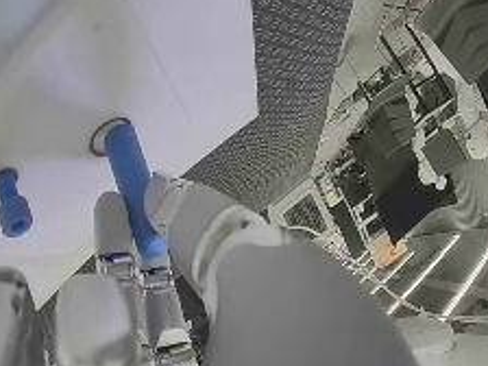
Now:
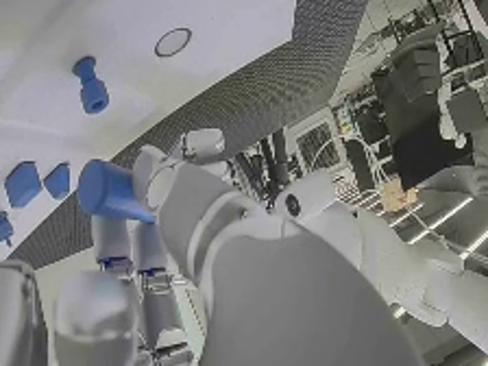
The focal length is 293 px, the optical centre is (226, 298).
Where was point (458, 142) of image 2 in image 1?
[439, 184]
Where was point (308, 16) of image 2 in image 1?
[273, 89]
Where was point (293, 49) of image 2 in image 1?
[262, 125]
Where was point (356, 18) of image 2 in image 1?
[324, 85]
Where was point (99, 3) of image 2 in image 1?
[2, 103]
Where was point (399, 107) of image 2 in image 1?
[378, 165]
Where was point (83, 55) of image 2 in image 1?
[1, 167]
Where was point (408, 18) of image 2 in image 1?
[376, 77]
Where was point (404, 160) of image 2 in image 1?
[389, 213]
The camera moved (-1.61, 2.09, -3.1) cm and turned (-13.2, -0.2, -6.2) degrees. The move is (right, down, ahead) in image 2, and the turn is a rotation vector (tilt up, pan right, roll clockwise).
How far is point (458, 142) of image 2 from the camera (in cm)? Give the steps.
In image 1: (439, 184)
Lens distortion: too large to triangulate
Depth ≈ 182.0 cm
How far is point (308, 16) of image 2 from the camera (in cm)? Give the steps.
In image 1: (273, 89)
Lens distortion: too large to triangulate
Depth ≈ 18.7 cm
